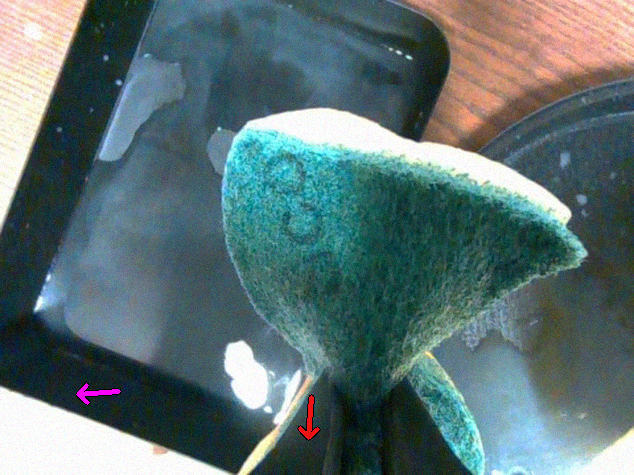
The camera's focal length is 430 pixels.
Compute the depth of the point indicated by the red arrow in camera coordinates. 64 millimetres
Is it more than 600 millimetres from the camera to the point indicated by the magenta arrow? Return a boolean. false
